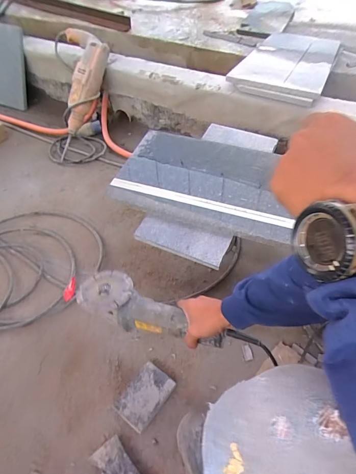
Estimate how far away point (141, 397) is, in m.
0.658
